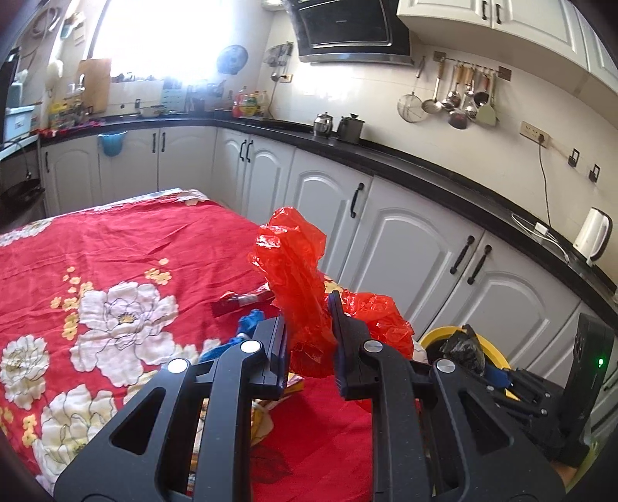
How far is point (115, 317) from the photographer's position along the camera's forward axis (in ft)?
0.724

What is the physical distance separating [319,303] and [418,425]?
2.37 inches

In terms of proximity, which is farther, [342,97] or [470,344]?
[342,97]

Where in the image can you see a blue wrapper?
[247, 324]

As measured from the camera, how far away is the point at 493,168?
843 millimetres

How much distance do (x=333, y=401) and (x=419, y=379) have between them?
202 millimetres

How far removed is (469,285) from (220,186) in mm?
1550

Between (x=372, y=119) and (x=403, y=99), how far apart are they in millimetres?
243

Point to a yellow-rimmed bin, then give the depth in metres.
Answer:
(440, 333), 0.422 metres

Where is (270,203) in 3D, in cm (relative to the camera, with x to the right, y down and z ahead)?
(-19.2, -21.4, 117.9)

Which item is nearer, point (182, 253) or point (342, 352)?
point (342, 352)

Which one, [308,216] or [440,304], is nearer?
[440,304]

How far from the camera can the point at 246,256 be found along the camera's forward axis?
1.347 feet

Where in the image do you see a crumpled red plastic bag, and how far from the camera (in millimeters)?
(297,278), 91 millimeters

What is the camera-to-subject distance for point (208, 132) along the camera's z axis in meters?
1.400

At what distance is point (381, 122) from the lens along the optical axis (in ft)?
3.958

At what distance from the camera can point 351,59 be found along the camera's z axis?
1152 millimetres

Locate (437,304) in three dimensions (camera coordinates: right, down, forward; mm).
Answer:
(411, 188, 668)

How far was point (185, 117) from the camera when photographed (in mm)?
1371

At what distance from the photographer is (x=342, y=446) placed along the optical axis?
0.567 feet
